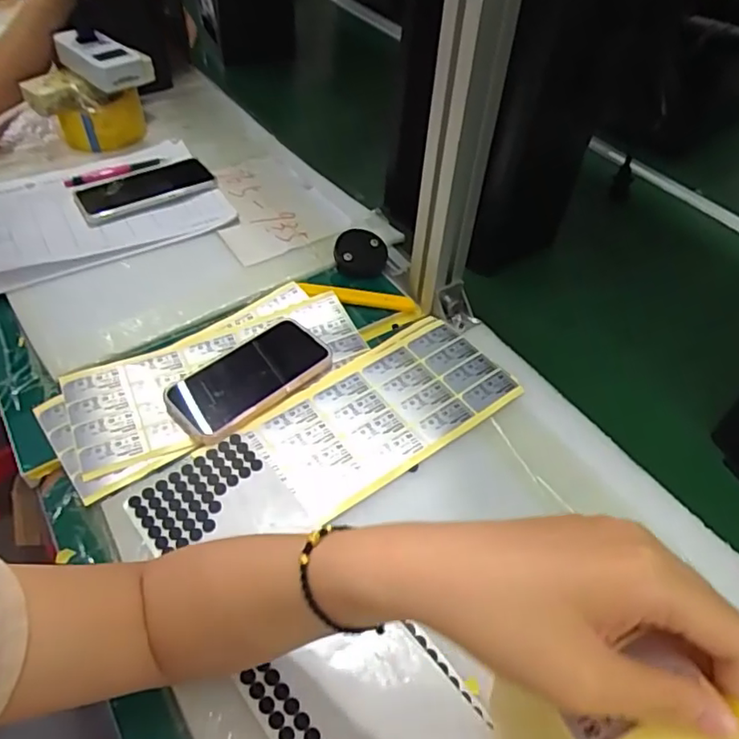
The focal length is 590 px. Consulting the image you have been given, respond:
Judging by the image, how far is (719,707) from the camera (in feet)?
0.67

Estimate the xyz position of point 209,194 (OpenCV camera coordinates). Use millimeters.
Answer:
(-200, -218, 737)

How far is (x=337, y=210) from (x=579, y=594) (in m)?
0.60

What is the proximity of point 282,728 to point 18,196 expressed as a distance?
69.3 cm

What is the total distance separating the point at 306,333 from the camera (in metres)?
0.58

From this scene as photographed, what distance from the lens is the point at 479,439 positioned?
0.52 m

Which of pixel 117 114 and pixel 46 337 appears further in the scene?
pixel 117 114

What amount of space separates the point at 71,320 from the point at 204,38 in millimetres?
785

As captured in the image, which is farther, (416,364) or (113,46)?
(113,46)

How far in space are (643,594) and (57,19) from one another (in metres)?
0.93

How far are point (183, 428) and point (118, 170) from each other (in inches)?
17.29

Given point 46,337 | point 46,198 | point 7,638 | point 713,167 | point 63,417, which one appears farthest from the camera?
point 713,167

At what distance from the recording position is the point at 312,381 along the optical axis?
55.9 cm

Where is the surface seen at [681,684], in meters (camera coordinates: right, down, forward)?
(0.108, 0.109, 0.204)

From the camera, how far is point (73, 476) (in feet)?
1.59

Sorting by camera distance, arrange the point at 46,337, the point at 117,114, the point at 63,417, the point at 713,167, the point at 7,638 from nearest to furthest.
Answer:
the point at 7,638 → the point at 63,417 → the point at 46,337 → the point at 117,114 → the point at 713,167

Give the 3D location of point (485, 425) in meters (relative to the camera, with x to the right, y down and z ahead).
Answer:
(0.104, 0.050, 0.529)

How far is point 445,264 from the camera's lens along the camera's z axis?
0.59 metres

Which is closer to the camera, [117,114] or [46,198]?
[46,198]

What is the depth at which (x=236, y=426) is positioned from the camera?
513 millimetres

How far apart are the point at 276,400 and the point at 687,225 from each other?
63.1cm

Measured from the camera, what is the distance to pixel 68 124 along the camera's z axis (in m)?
0.80

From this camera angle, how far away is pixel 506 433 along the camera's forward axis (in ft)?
1.73
